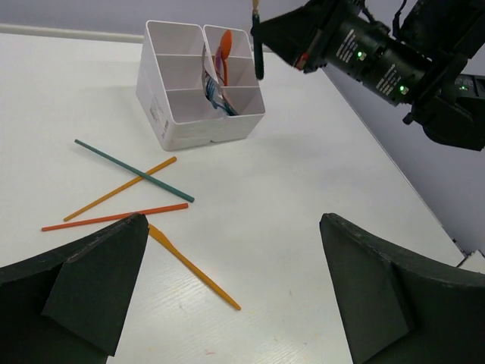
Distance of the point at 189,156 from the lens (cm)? The z-distance from the camera to the point at 189,156 is 50.3 centimetres.
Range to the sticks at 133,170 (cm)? The sticks at 133,170 has a depth from the camera of 43.8 centimetres.
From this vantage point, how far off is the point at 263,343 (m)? The point at 263,343 is at a depth of 0.394 metres.
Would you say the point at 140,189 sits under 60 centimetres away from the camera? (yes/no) yes
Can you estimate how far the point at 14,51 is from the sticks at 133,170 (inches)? As the crow flies, the sticks at 133,170 to the point at 14,51 is 10.9 inches.
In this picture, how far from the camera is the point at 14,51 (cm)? In this image, the depth of the point at 14,51 is roughly 46.4 centimetres.
